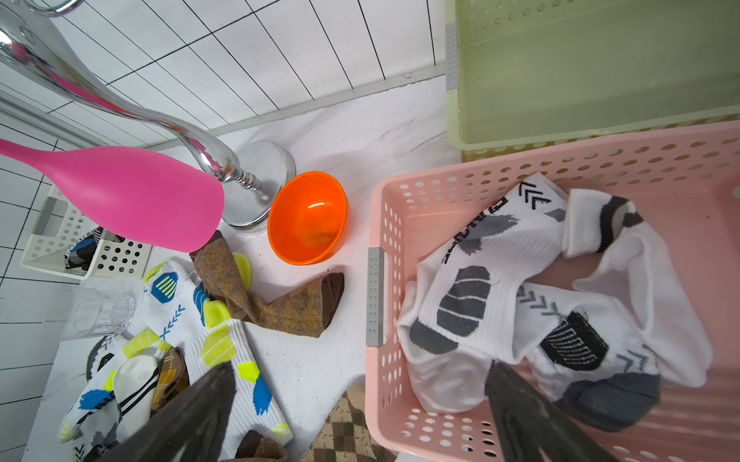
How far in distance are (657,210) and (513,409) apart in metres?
0.28

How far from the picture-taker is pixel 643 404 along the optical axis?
6.75 inches

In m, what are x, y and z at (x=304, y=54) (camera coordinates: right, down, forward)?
(-0.083, -0.250, 0.394)

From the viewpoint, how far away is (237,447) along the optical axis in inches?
12.34

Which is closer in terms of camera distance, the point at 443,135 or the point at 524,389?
the point at 524,389

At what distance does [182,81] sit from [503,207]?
545 millimetres

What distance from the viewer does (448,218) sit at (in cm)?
30.0

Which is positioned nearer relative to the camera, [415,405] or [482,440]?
[482,440]

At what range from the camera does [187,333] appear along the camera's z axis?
0.38m

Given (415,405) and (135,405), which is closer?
(415,405)

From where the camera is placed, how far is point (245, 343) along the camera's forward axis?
35.3 cm

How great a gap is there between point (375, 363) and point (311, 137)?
33.5 cm

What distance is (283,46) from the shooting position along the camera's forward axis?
1.260ft

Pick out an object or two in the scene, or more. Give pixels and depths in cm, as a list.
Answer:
- pink perforated plastic basket (400,191): 26.6 cm
- pale green plastic basket (600,60): 28.4 cm

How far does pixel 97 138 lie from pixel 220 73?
17.88 inches

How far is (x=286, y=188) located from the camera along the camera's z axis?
335 millimetres

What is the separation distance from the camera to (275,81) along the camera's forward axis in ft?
1.46

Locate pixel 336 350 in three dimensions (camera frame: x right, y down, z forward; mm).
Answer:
(-28, 135, 313)
